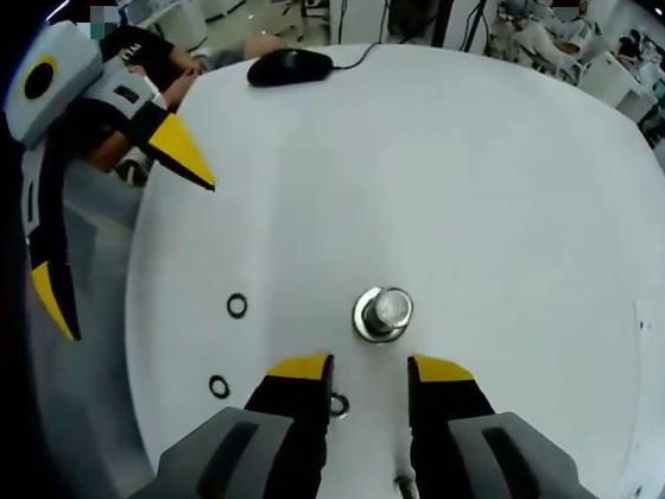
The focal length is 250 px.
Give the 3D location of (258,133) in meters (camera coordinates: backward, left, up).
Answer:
(-0.233, 0.079, 0.118)

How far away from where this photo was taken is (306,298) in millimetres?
173

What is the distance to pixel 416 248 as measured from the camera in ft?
0.59

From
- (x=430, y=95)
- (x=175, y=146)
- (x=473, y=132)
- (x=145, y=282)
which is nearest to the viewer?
(x=175, y=146)

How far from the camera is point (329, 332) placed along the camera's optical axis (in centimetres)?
16.4

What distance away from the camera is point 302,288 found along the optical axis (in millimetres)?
176

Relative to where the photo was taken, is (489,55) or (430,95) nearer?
(430,95)

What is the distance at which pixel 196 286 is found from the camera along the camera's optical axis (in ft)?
0.60

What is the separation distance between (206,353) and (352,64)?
0.36 metres

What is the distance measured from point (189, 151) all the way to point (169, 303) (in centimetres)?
13.7

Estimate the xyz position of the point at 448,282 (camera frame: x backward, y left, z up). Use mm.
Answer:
(-168, -84, -24)

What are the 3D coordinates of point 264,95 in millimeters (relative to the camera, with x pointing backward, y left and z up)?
(-257, 88, 185)

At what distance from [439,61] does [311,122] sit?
23.3cm

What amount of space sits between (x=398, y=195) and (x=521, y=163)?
0.15 metres

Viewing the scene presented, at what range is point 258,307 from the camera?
0.17 meters

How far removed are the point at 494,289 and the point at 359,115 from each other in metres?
0.20

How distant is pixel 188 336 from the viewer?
0.558ft

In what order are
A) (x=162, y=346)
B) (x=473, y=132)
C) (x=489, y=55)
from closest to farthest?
(x=162, y=346), (x=473, y=132), (x=489, y=55)

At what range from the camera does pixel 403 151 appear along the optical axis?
21.0 centimetres

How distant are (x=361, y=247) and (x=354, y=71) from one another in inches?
9.34

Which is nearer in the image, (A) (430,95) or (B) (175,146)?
(B) (175,146)

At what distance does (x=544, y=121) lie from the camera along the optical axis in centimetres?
22.2
